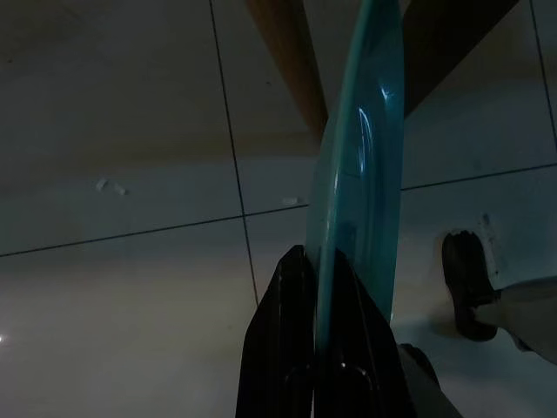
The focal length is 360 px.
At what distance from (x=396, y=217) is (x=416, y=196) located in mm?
482

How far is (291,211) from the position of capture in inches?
25.61

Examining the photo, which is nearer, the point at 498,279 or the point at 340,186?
the point at 340,186

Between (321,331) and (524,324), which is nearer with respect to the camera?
(321,331)

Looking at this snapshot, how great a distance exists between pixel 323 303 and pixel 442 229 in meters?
0.622

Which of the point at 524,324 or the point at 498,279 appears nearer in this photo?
the point at 524,324

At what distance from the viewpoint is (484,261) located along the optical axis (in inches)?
24.10

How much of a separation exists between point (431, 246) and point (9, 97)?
1019 mm

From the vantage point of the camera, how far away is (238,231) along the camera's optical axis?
0.659 meters

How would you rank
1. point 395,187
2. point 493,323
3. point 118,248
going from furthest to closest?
point 118,248
point 493,323
point 395,187

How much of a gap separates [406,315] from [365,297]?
0.617 meters

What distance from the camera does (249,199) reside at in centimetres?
65.7

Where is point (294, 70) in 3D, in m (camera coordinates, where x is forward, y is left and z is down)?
(0.357, -0.013, -0.140)

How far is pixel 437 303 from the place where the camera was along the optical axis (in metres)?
0.630

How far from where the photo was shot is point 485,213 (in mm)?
625

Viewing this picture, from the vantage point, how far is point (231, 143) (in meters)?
0.662

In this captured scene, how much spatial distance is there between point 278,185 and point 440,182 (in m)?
0.297

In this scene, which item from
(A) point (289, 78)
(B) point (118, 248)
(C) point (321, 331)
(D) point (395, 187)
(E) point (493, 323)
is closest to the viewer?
(C) point (321, 331)

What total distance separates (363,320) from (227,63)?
2.225 ft

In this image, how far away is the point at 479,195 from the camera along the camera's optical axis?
627 millimetres

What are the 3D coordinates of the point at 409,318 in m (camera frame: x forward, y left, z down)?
(0.633, -0.232, 0.202)

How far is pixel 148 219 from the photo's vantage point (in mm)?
680

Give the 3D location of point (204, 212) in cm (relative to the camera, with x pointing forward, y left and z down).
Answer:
(66.6, 14.9, 1.1)
